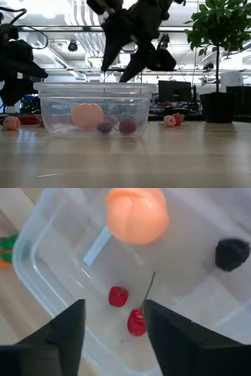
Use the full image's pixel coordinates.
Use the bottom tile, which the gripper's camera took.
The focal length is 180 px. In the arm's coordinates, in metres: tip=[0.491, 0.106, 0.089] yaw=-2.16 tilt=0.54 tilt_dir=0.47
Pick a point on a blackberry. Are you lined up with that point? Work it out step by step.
Blackberry: pixel (232, 253)
Where the gripper would land: (152, 287)
Error right in the image ≈ 0.064 m
Error up in the image ≈ 0.033 m
Image right, in the arm's axes = (cos(yaw), sin(yaw)) = (cos(-2.16), sin(-2.16)) = (-0.556, -0.831)
Image up, in the arm's axes = (-sin(yaw), cos(yaw)) = (0.831, -0.556)
Move = error right × image right + error up × image up = 0.064 × (-0.556, -0.831) + 0.033 × (0.831, -0.556) = (-0.008, -0.072) m
Goal = tip + move = (0.491, 0.106) + (-0.008, -0.072) = (0.483, 0.034) m
Distance to move = √((-0.008)² + (-0.072)²) = 0.072 m
Lined up (within 0.02 m)? 0.072 ≥ 0.02, so no
